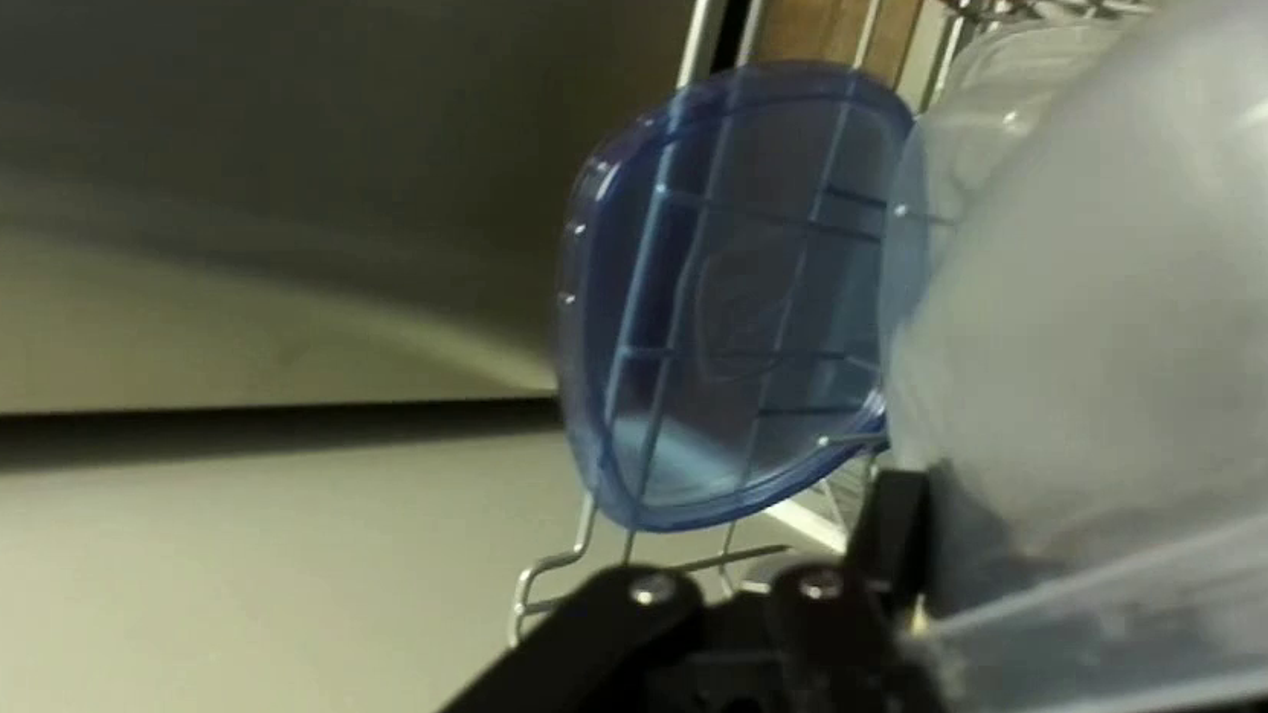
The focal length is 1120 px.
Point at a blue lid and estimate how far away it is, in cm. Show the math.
Location: (727, 217)
Opposite edges: (704, 526), (748, 67)
Size in the image = √((748 − 704)² + (526 − 67)²) = 461 px
Real size ≈ 17.8 cm
Distance from the camera = focal length × real size ÷ size in the image = 1120 × 17.8 ÷ 461 = 43.2 cm
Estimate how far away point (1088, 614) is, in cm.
12.1
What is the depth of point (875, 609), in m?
0.122
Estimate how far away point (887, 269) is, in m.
0.464
